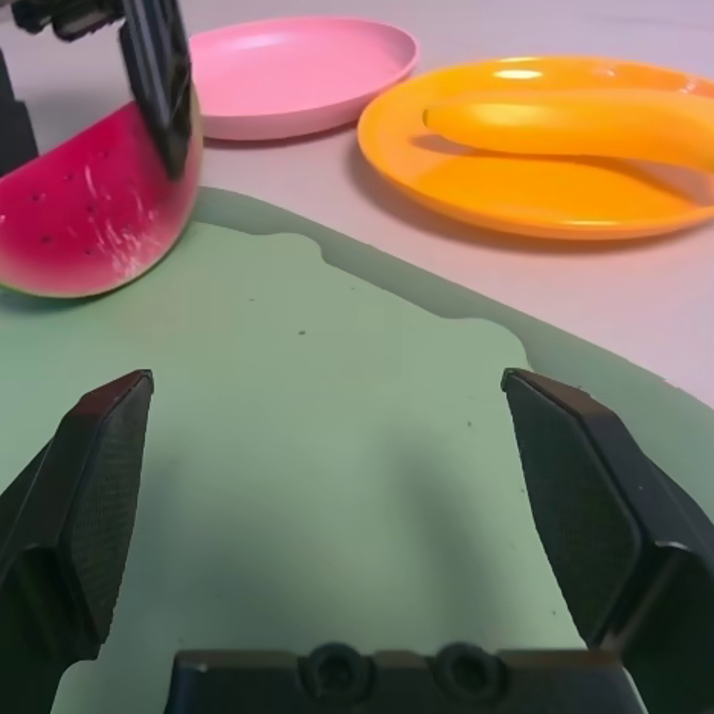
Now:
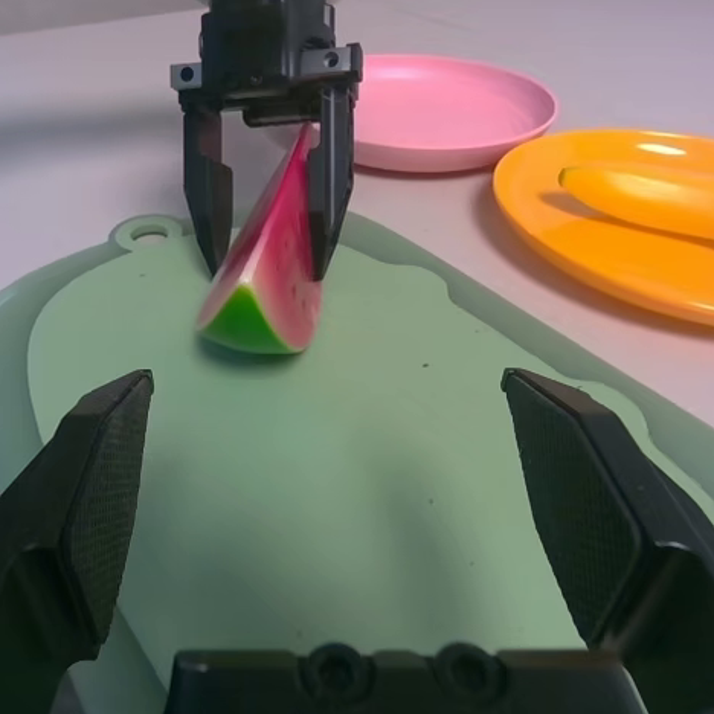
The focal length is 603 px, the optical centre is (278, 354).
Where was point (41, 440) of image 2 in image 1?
out of view
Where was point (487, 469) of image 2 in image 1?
[372, 428]
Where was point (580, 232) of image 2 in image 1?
[450, 170]
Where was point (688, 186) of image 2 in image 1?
[543, 106]
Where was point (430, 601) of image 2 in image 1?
[322, 579]
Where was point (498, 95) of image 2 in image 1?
[360, 46]
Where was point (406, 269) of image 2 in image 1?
[279, 238]
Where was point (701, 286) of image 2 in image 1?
[569, 202]
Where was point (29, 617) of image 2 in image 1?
on the gripper
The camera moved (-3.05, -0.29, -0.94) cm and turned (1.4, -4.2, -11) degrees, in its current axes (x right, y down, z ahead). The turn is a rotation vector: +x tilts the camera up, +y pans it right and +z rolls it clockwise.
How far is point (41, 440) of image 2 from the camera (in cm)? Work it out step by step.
Same point in image 1: out of view, so can't triangulate
Depth by eye ≈ 19.9 cm
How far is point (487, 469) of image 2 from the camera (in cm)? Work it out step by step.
Same point in image 1: (372, 428)
Lens distortion: small
Without the rotation = (372, 428) rotated by (-1.4, 4.2, 11) degrees = (400, 465)
Shift in x = 400 − 487 = -87 px
Pixels from centre = 400 − 278 = 122 px
Depth = (focal length × move right − pixels from centre × move ahead) ÷ shift = (603 × (-3.05) − 122 × (-0.94)) ÷ (-87) = (-1839.15 − (-114.68)) ÷ (-87) = -1724.47 ÷ (-87) = 19.8 cm
